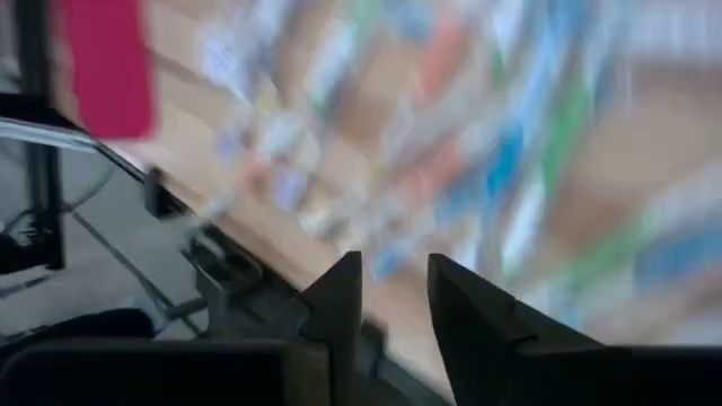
Operator: depth of the surface at (447, 120)
Robot: 0.227 m.
Operator: Need depth of the surface at (680, 303) from the camera.
Robot: 0.186 m.
Operator: Which is further into the scene, the surface at (142, 55) or the surface at (705, 220)?
Robot: The surface at (142, 55).
Operator: The surface at (564, 182) is how far from the camera?
Robot: 0.202 m.
Operator: Roughly how far is the surface at (447, 120) from the surface at (387, 18) in the actual scene?
Robot: 0.076 m.
Operator: Depth check: is the surface at (548, 347) in front of the surface at (387, 18) from the camera's point of view? (yes/no)
Robot: Yes.
